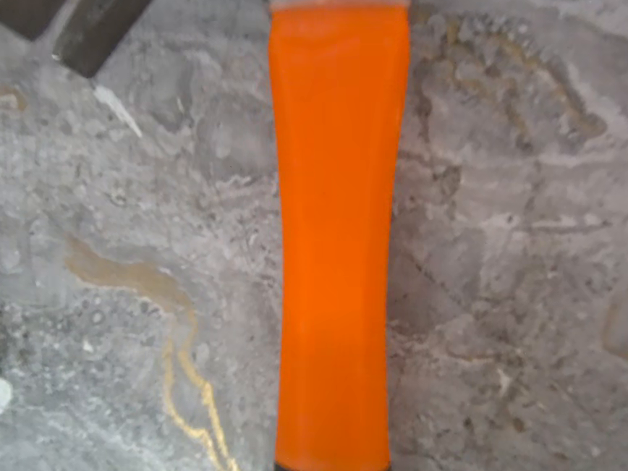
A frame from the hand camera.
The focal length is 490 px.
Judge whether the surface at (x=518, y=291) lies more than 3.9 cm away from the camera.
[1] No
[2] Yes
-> [2] Yes
